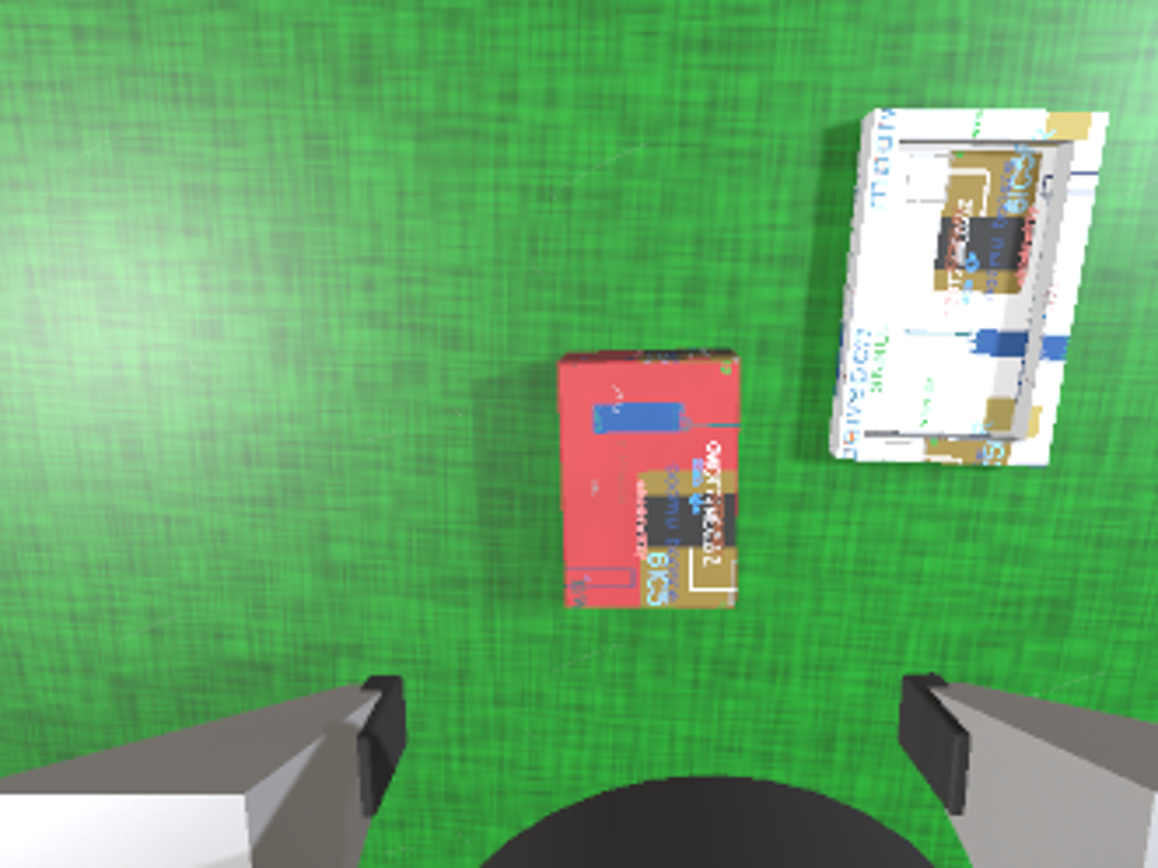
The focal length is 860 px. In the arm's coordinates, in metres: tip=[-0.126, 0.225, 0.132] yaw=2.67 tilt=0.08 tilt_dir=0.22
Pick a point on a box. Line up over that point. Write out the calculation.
Box: at (648, 477)
Where the gripper would land: (649, 505)
Error right in the picture ≈ 0.000 m
Error up in the picture ≈ 0.009 m
Picture right, in the arm's axes = (cos(yaw), sin(yaw)) = (cos(2.67), sin(2.67)) = (-0.891, 0.454)
Picture up, in the arm's axes = (-sin(yaw), cos(yaw)) = (-0.454, -0.891)
Move = error right × picture right + error up × picture up = 0.000 × (-0.891, 0.454) + 0.009 × (-0.454, -0.891) = (-0.004, -0.008) m
New position = tip + move = (-0.126, 0.225) + (-0.004, -0.008) = (-0.130, 0.217) m
Distance to move = √((-0.004)² + (-0.008)²) = 0.009 m
Lined up before moving (within 0.02 m)? 0.009 < 0.02, so yes
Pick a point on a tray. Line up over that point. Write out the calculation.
Tray: at (963, 281)
Where the gripper would land: (649, 505)
Error right in the picture ≈ 0.102 m
Error up in the picture ≈ 0.068 m
Picture right, in the arm's axes = (cos(yaw), sin(yaw)) = (cos(2.67), sin(2.67)) = (-0.891, 0.454)
Picture up, in the arm's axes = (-sin(yaw), cos(yaw)) = (-0.454, -0.891)
Move = error right × picture right + error up × picture up = 0.102 × (-0.891, 0.454) + 0.068 × (-0.454, -0.891) = (-0.122, -0.014) m
New position = tip + move = (-0.126, 0.225) + (-0.122, -0.014) = (-0.248, 0.211) m
Distance to move = √((-0.122)² + (-0.014)²) = 0.123 m
Lined up before moving (within 0.02 m)? 0.123 ≥ 0.02, so no
